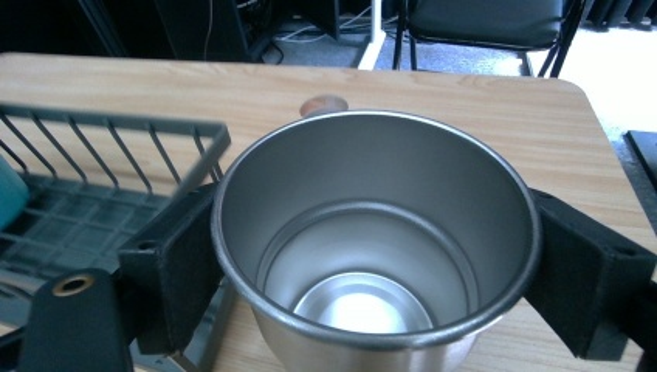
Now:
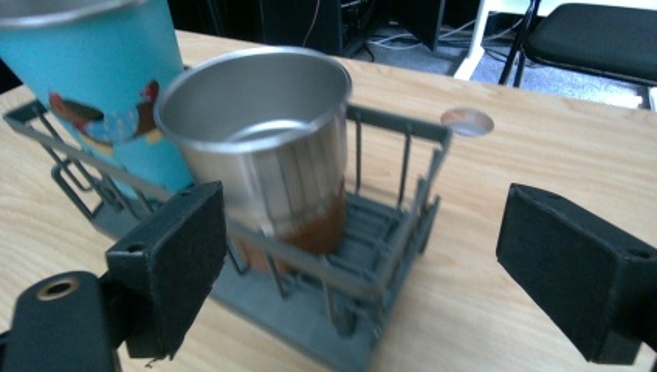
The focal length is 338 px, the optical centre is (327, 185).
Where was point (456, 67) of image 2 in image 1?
[362, 53]
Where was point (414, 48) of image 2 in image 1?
[321, 39]
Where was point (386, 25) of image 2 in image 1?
[291, 19]
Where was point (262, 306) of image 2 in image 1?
hidden
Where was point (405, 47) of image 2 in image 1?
[312, 39]
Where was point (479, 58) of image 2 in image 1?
[382, 41]
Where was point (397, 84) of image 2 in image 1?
[261, 82]
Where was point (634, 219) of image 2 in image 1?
hidden
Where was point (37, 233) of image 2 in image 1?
out of view
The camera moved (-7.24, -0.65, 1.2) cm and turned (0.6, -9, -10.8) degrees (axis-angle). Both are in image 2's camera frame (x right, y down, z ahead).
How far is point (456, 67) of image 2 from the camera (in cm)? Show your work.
In image 1: (362, 53)
Lens distortion: small
Without the rotation = (362, 53) rotated by (-0.6, 9, 10.8) degrees = (441, 67)
Shift in x = 441 − 456 = -15 px
Pixels from centre = 441 − 327 = 114 px
Depth = (focal length × move right − pixels from centre × move ahead) / shift = (338 × (-7.24) − 114 × 1.2) / (-15) = (-2447.12 − 136.8) / (-15) = -2583.92 / (-15) = 172.3 cm
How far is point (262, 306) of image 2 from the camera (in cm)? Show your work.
In image 1: hidden, so can't triangulate
Depth by eye ≈ 19.1 cm
